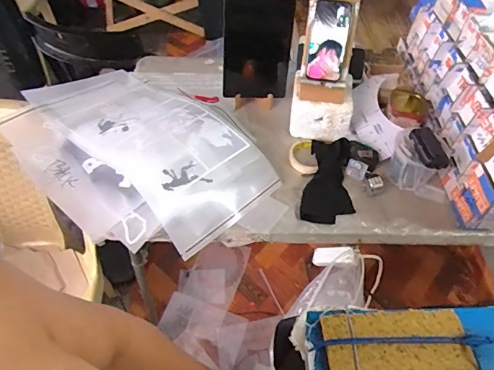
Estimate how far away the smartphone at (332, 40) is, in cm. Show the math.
Opposite edges: (334, 0), (322, 81)
Physical size across the view ~ 17.7 cm
Size in pixels = sqrt((334 - 322)**2 + (81 - 0)**2) = 82 px
Focal length ~ 410 px
Depth = focal length * physical size / size in pixels = 410 * 17.7 / 82 = 88.5 cm
